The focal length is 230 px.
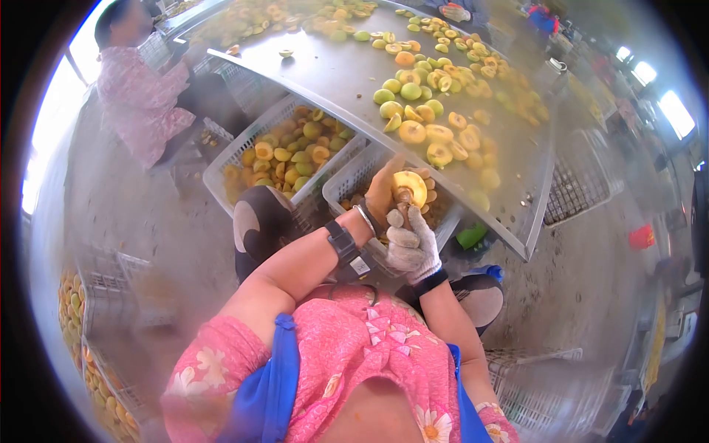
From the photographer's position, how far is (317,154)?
727 mm

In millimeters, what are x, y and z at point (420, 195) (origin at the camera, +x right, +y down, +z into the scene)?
(95, -44, 381)

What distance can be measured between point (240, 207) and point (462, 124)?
2.014 feet

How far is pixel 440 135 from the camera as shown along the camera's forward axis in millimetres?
517

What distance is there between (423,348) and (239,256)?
383 mm

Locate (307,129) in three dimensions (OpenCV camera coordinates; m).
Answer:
(-0.205, -0.320, 0.736)

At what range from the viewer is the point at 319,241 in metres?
0.356

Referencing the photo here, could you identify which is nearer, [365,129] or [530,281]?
[365,129]

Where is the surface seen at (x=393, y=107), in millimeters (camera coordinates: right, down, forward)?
(75, -296, 540)

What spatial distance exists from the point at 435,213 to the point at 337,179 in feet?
1.351

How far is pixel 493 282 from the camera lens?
1.360ft

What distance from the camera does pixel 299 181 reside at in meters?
0.698

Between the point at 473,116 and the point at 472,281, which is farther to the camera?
the point at 473,116

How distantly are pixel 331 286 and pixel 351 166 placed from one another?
0.414 meters

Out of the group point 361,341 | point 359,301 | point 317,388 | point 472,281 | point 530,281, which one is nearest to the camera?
point 317,388

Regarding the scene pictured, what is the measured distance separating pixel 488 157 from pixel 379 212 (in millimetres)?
402

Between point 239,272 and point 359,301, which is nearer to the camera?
point 359,301

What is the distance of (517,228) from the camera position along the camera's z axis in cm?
50.3

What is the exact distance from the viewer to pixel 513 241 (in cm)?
42.8

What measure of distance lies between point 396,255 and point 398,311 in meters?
0.096

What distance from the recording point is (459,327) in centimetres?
33.1

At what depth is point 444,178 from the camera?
0.462 m

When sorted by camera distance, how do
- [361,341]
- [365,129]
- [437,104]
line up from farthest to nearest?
[437,104], [365,129], [361,341]
